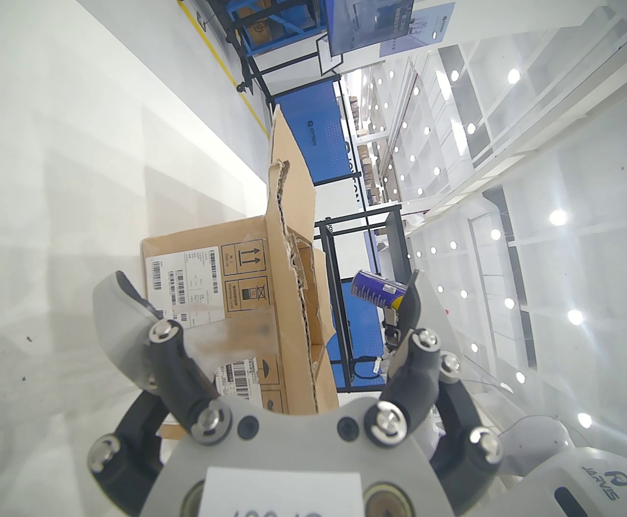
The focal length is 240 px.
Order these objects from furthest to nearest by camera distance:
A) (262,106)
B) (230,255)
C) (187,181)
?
(262,106) → (187,181) → (230,255)

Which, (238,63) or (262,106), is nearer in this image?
(238,63)

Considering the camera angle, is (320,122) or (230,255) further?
(320,122)

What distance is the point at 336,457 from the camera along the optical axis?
5.4 centimetres

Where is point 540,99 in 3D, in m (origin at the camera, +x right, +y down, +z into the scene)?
(3.340, -2.275, 2.907)

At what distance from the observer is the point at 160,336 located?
0.265 ft

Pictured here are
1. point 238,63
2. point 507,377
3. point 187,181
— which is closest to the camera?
point 187,181

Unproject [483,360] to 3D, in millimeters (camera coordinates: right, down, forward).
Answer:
(3832, 2034, 4704)

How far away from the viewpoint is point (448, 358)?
8.3 centimetres

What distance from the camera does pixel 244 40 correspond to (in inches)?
98.38

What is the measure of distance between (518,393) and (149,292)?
6.246 meters

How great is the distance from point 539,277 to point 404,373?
5239mm

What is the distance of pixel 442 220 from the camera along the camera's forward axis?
17.708 feet

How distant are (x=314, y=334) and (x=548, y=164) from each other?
486.1 centimetres

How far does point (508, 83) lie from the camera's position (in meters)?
3.234

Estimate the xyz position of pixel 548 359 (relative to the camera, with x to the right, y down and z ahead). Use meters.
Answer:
(4.112, 1.591, 3.546)

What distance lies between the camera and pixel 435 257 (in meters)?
5.638

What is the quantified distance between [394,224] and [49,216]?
3.567 feet

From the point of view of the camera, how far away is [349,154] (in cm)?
321.9

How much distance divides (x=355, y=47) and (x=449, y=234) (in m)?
4.414

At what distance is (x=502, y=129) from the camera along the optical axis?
3548 millimetres

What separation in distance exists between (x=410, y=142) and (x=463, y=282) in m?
3.309

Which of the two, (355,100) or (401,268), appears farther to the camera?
(355,100)
